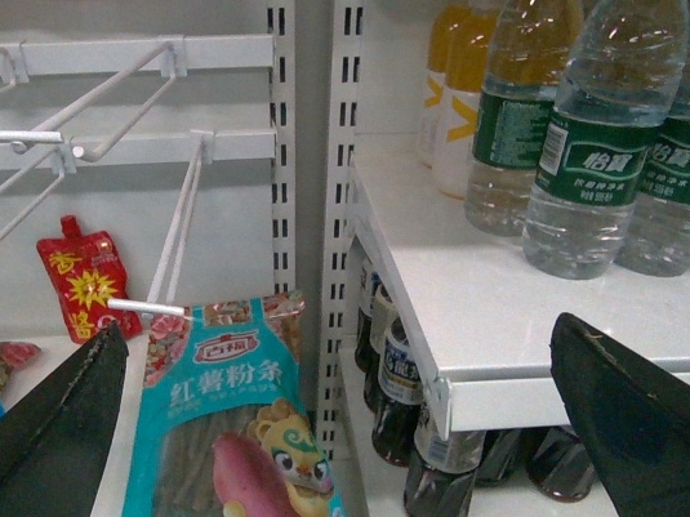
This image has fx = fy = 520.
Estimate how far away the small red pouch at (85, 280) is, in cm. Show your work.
Actual span ~ 8.6 cm
Edge pixels: (57, 292), (122, 267)
Span in the image = sqrt((122 - 57)**2 + (292 - 267)**2) = 70 px
Depth = focal length * actual span / span in the image = 520 * 8.6 / 70 = 63.9 cm
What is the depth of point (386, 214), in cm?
47.0
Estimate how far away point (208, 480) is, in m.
0.456
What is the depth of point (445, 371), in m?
0.302
